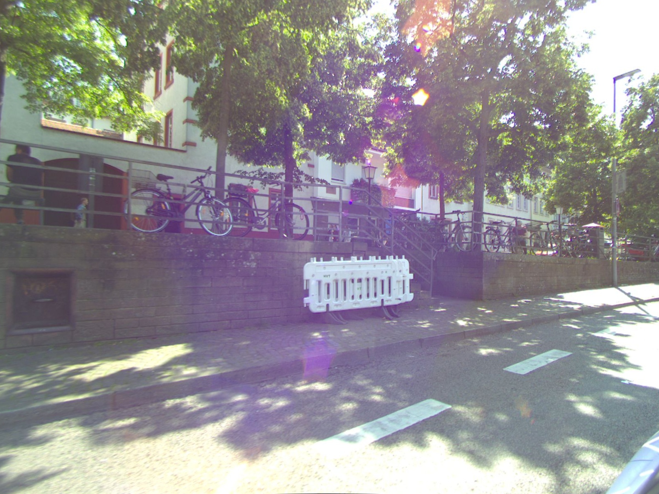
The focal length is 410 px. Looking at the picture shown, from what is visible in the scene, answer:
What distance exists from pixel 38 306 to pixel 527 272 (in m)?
11.0

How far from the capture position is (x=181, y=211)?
6.64 m

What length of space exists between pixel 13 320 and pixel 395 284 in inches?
229

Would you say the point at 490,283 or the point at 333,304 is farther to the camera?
the point at 490,283

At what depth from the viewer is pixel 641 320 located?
796 cm

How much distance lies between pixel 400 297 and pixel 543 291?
20.1ft

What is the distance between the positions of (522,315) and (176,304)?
6278 mm

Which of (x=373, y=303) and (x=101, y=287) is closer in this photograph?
(x=101, y=287)

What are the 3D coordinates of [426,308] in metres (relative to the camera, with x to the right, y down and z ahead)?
(2.03, 1.23, 8.52)

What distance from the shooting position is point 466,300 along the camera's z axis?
32.3 feet

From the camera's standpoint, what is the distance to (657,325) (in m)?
7.55

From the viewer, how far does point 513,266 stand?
10931mm

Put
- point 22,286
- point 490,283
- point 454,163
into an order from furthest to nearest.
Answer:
point 454,163 → point 490,283 → point 22,286

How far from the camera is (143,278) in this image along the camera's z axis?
5.78m

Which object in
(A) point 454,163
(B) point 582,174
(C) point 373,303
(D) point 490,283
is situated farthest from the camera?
(B) point 582,174

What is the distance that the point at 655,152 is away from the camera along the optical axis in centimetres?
1940

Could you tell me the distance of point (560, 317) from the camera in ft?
27.1

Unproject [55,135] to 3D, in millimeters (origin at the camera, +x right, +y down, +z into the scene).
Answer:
(-10861, -4258, 16120)

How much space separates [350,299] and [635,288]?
1053cm

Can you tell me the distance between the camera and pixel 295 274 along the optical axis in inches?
282

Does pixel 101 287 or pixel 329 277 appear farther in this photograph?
pixel 329 277

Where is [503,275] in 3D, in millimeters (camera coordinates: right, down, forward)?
(4528, 716, 10646)

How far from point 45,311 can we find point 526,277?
35.7ft
